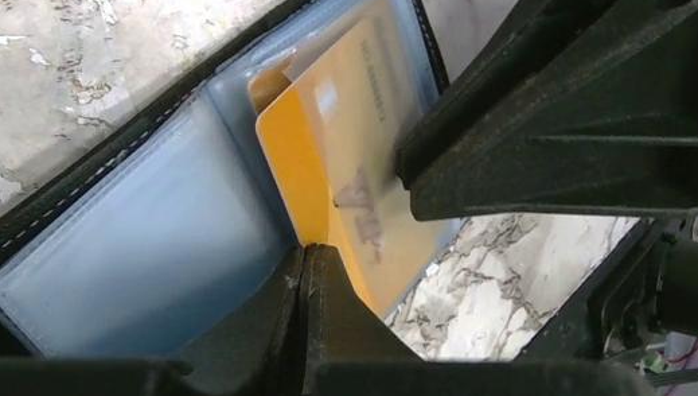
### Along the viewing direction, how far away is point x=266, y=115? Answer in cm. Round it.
14 centimetres

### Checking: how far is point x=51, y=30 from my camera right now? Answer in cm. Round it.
11 centimetres

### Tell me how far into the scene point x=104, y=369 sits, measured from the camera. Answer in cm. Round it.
3 centimetres

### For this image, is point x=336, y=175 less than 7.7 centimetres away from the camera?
No

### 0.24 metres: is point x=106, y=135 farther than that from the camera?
No

